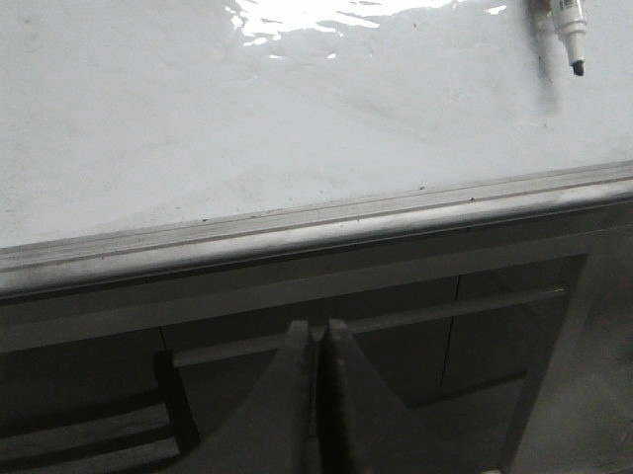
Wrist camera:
Q1. How far ahead along the tool axis is the marker from the TCP?
A1. Approximately 18.0 cm.

Q2. Relative to the gripper's current aim, how far over and up or down is the marker?
A2. I'd say 13.5 cm to the right and 7.8 cm up.

